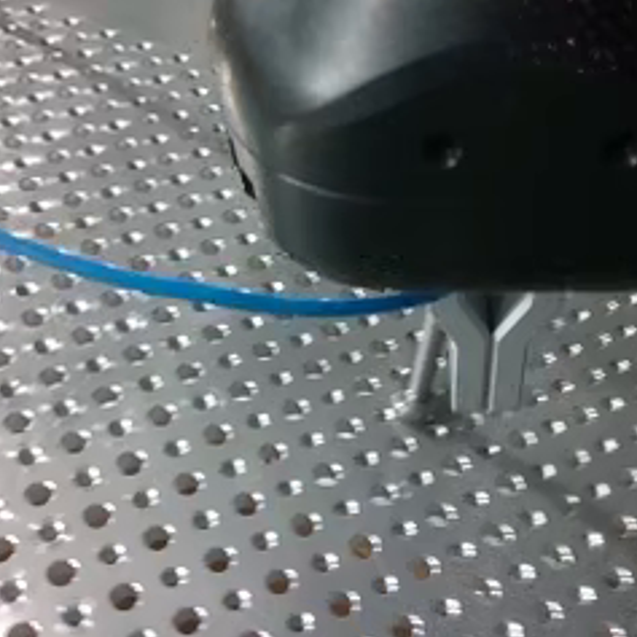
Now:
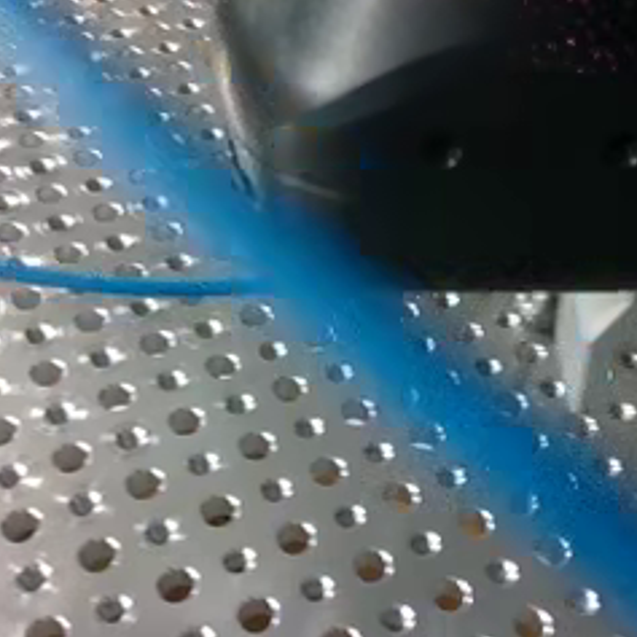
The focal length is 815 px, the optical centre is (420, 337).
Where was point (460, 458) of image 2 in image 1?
[331, 545]
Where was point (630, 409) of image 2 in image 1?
[481, 498]
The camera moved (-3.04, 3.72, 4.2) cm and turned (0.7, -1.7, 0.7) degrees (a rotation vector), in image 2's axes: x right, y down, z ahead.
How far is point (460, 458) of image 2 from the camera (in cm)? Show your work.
Same point in image 1: (331, 545)
Lens distortion: small
Without the rotation = (331, 545) rotated by (-0.7, 1.7, -0.7) degrees = (358, 556)
Shift in x = 358 − 460 = -102 px
Pixels from centre = 358 − 420 = -62 px
Depth = (focal length × move right − pixels from centre × move ahead) ÷ shift = (815 × (-3.04) − (-62) × 4.2) ÷ (-102) = (-2477.6 − (-260.4)) ÷ (-102) = -2217.2 ÷ (-102) = 21.7 cm
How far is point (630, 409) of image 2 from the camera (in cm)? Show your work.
Same point in image 1: (481, 498)
Lens distortion: small
Without the rotation = (481, 498) rotated by (-0.7, 1.7, -0.7) degrees = (508, 508)
Shift in x = 508 − 630 = -122 px
Pixels from centre = 508 − 420 = 88 px
Depth = (focal length × move right − pixels from centre × move ahead) ÷ shift = (815 × (-3.04) − 88 × 4.2) ÷ (-122) = (-2477.6 − 369.6) ÷ (-122) = -2847.2 ÷ (-122) = 23.3 cm
